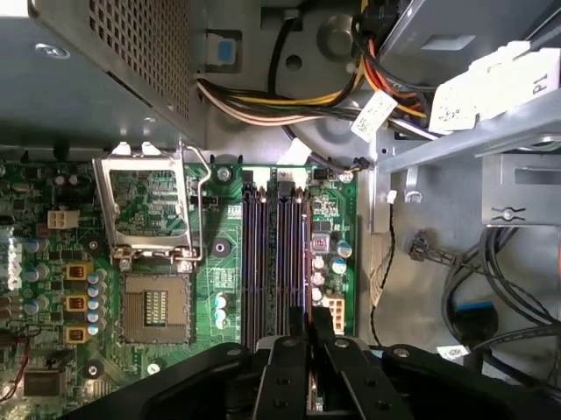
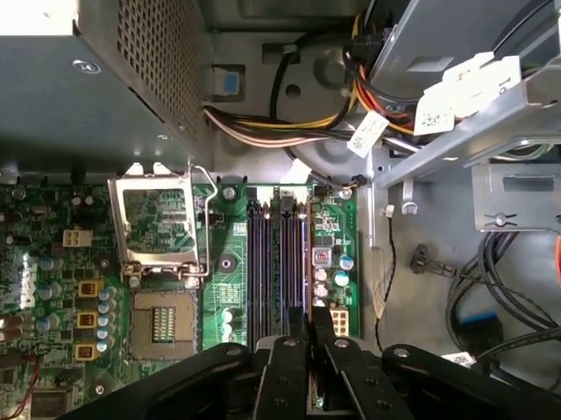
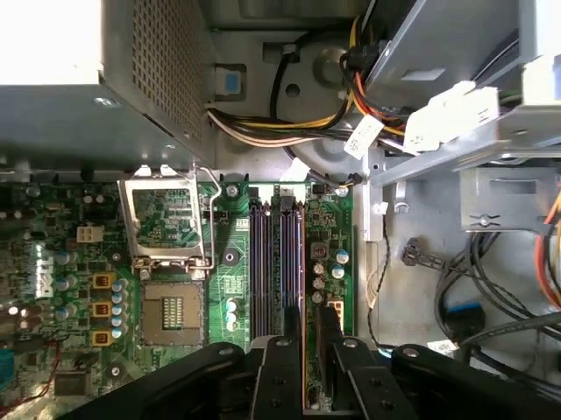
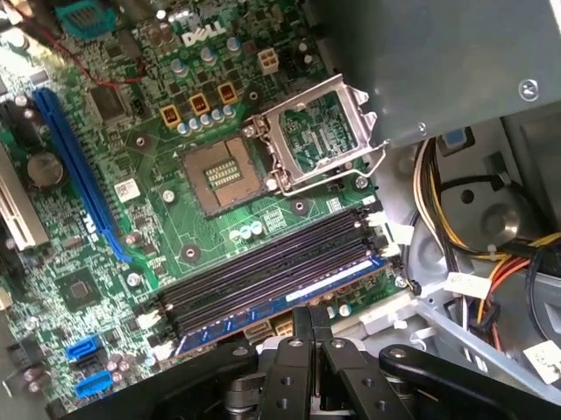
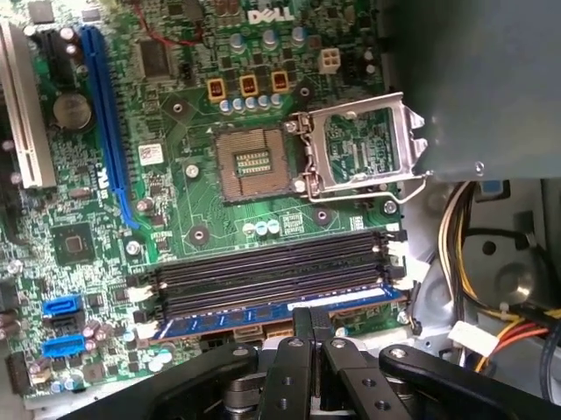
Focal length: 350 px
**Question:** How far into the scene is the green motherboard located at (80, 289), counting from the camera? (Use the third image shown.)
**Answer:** 0.227 metres

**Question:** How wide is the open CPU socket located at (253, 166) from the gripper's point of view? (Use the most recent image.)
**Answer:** 0.039 metres

